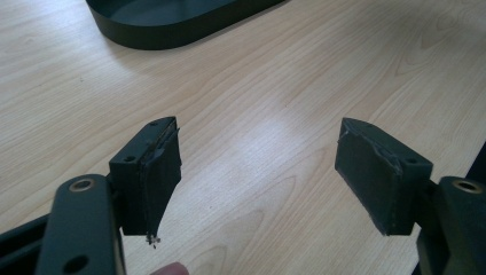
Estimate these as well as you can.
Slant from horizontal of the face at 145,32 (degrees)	86
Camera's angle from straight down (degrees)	33
